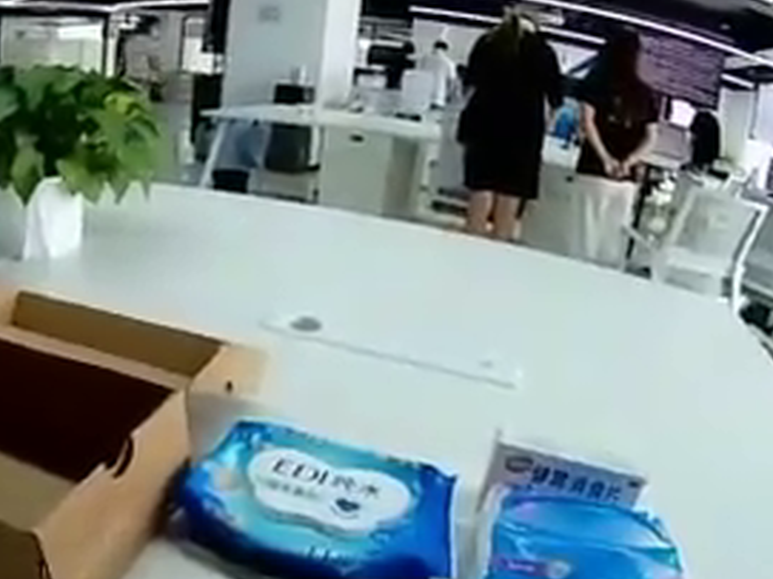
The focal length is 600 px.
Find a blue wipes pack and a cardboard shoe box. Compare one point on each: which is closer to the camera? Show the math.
Blue wipes pack: at (352, 523), depth ~ 36.5 cm
Cardboard shoe box: at (35, 469), depth ~ 42.2 cm
Compare the depths: 36.5 < 42.2
Answer: blue wipes pack
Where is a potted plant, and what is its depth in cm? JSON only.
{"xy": [49, 138], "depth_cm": 74.5}
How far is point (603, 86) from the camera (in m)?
2.477
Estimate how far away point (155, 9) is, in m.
5.555
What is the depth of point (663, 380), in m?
0.671
